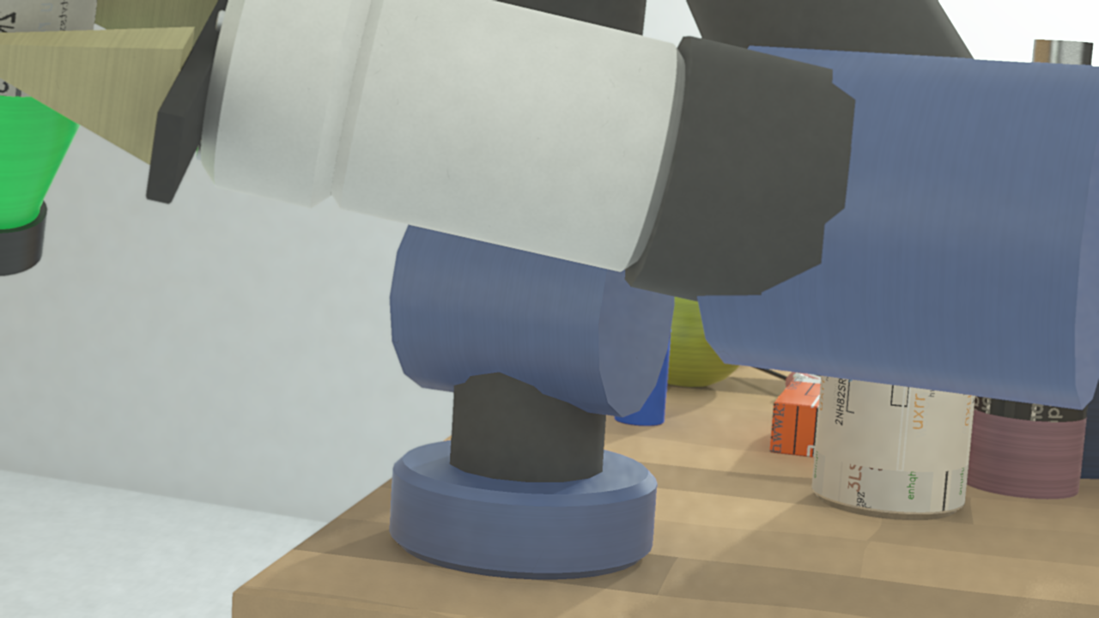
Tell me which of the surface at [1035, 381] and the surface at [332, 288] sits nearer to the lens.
The surface at [1035, 381]
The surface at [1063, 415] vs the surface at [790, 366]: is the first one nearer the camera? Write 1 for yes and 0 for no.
0
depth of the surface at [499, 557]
0.719 meters
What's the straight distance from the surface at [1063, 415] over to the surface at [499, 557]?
0.346 meters
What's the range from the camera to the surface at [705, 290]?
0.451 meters
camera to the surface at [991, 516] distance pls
0.879 meters
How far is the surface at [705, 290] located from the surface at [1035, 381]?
0.082 meters
